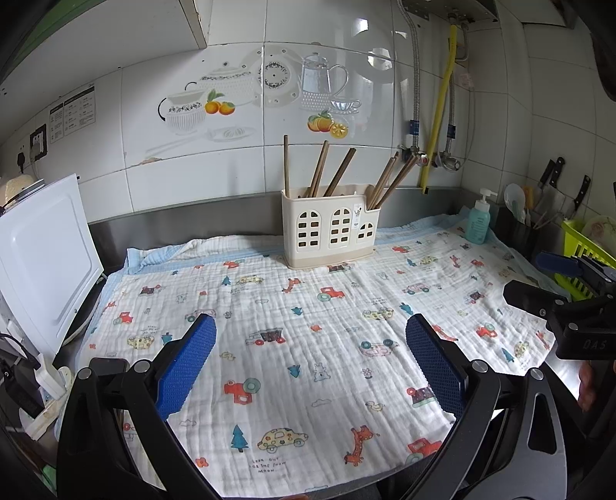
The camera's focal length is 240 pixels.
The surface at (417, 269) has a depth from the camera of 45 centimetres.
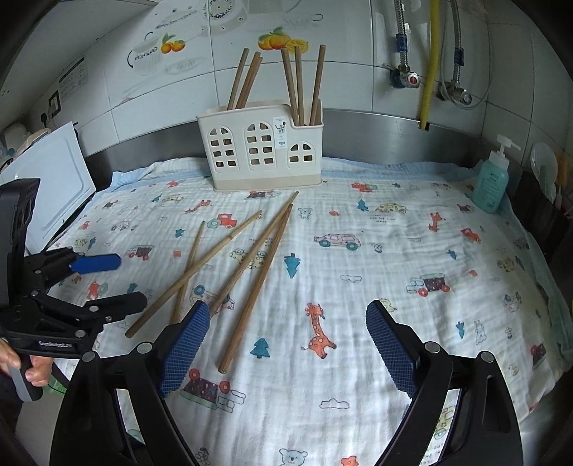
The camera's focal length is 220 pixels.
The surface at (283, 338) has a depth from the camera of 18 centimetres.
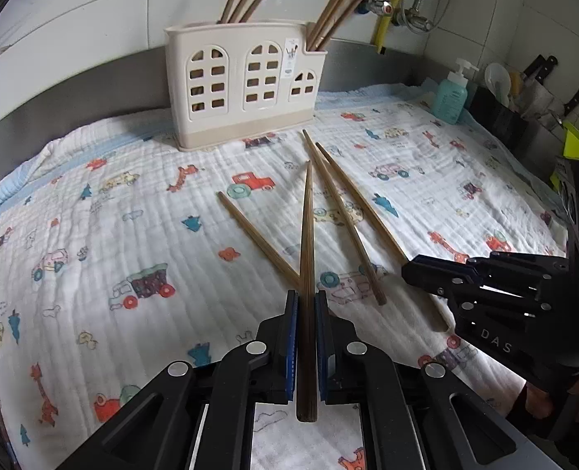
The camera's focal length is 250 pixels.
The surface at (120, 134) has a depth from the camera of 28 centimetres.
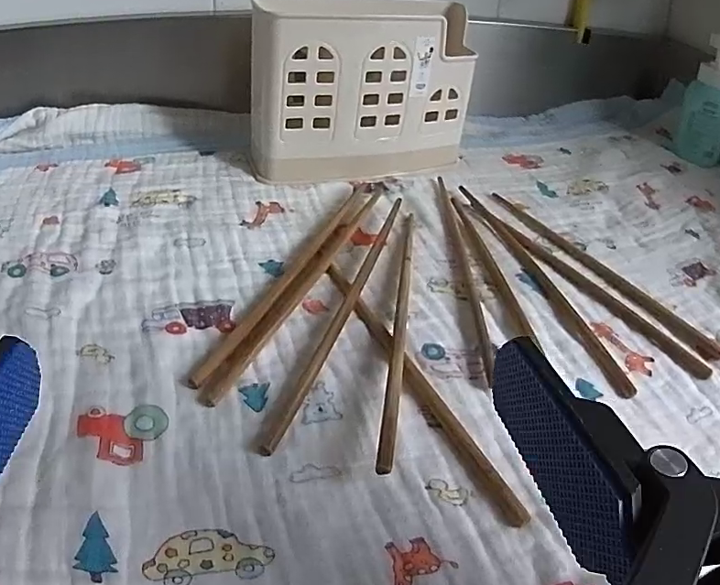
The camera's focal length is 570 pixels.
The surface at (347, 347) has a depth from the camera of 31 centimetres.
